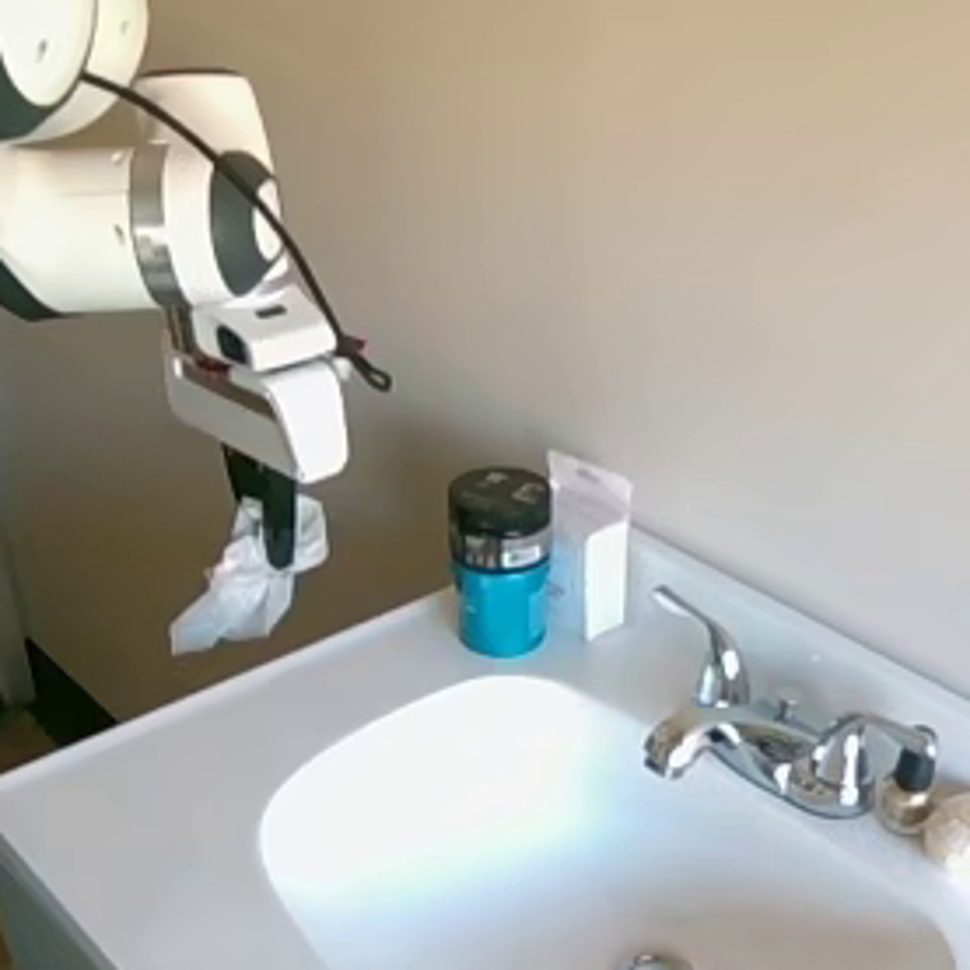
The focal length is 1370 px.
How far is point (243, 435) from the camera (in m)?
0.97
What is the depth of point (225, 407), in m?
0.98
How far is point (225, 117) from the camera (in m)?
0.85
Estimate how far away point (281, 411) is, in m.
0.90
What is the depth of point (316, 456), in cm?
92.4
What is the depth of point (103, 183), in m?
0.79
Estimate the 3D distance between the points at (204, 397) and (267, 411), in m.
0.09
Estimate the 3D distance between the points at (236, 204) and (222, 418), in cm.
21.4
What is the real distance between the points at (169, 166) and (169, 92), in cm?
7.5
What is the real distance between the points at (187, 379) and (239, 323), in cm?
12.8
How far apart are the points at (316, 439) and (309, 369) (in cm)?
4.7
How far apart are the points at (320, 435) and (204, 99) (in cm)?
21.5
